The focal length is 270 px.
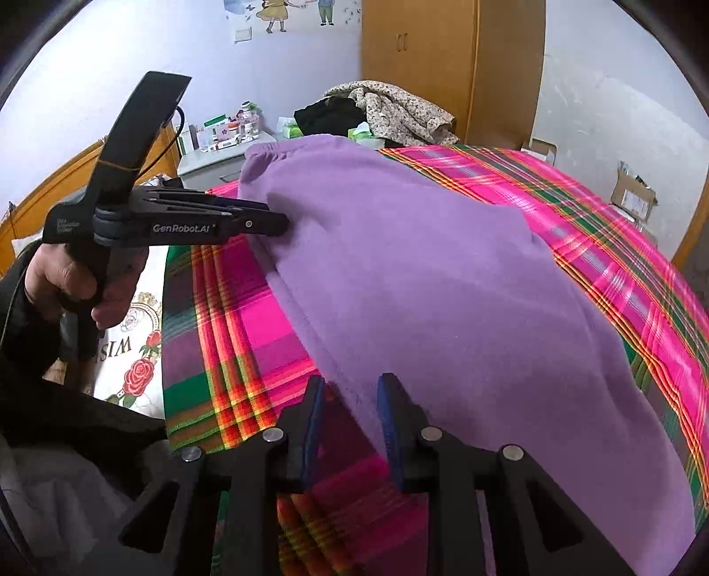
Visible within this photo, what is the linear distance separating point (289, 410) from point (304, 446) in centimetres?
2.0

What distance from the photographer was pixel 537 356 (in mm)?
126

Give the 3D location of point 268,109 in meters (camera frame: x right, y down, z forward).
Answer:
(-0.437, -1.062, 1.094)

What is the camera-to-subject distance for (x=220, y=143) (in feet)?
2.824

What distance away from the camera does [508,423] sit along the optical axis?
0.109 m

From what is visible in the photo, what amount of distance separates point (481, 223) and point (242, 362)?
0.202 m

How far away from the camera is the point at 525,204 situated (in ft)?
0.903

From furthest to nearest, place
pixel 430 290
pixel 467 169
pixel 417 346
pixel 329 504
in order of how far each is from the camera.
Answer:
pixel 467 169 > pixel 430 290 > pixel 417 346 > pixel 329 504

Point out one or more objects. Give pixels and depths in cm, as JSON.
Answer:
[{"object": "rose-print pillow", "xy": [133, 346], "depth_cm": 49.4}]

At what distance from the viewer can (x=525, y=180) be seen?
0.336 metres

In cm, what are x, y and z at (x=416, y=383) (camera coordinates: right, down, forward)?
(3.1, 3.5, 12.6)

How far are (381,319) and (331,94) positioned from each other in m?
1.108

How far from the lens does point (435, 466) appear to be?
0.066m

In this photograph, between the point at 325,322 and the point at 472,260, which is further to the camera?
the point at 472,260

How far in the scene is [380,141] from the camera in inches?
28.07

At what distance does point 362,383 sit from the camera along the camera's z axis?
12.9cm

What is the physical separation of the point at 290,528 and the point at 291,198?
0.804ft

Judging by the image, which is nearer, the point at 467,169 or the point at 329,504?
the point at 329,504
